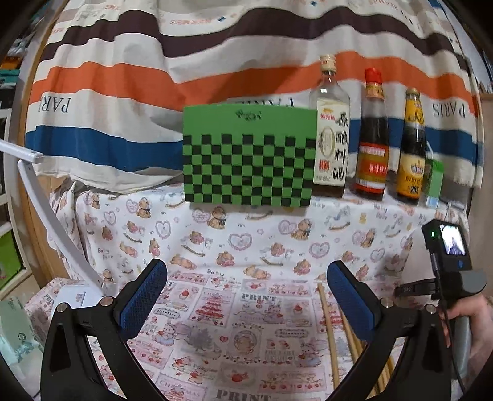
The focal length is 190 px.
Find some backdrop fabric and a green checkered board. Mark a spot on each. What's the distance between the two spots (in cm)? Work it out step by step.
Backdrop fabric: at (123, 92), depth: about 22.6 cm
Green checkered board: at (246, 154), depth: about 23.3 cm
Offset across the image: about 24.1 cm
Depth offset = 23.3 - 22.6 = 0.7 cm
Total distance = sqrt(offset across the image^2 + depth offset^2) = sqrt(24.1^2 + 0.7^2) = 24.1 cm
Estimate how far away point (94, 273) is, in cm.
19.9
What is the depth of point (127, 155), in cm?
28.6
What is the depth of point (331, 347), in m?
0.170
